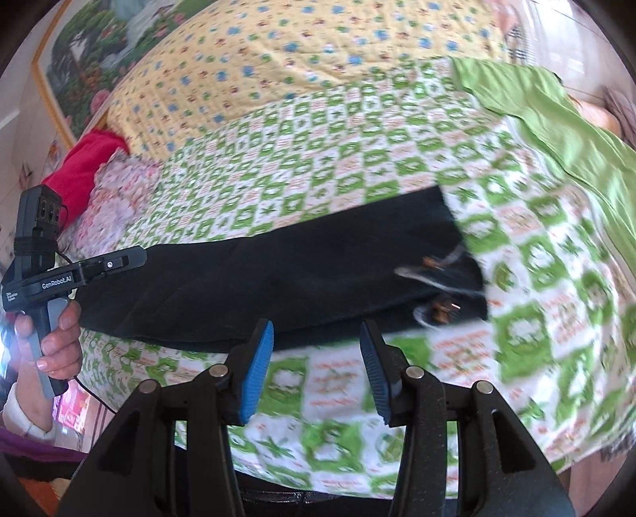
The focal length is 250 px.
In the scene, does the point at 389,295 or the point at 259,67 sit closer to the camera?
the point at 389,295

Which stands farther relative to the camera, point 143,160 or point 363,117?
point 143,160

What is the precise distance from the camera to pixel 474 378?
0.367 feet

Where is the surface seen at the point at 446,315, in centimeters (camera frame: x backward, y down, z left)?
(-14.2, 3.5, -8.6)

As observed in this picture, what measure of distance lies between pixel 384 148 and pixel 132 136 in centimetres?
85.2

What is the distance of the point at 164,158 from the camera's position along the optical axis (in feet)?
2.235

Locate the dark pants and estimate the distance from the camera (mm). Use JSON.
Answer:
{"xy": [278, 278], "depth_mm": 219}

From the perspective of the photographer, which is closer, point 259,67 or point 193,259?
point 193,259

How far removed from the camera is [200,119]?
23.76 inches

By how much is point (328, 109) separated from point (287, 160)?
0.604 ft

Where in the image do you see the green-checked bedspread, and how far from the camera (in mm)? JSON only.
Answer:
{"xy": [358, 167], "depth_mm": 325}

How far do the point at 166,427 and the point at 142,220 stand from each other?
2.232ft

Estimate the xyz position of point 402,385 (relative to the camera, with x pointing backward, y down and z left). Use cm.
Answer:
(-7.0, 4.1, -2.8)

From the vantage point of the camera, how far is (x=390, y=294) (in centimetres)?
16.4

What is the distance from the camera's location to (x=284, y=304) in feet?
0.658

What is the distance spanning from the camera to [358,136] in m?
0.382

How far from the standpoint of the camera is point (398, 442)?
0.360 feet

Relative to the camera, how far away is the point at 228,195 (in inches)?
17.09

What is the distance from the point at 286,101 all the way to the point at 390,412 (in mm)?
673
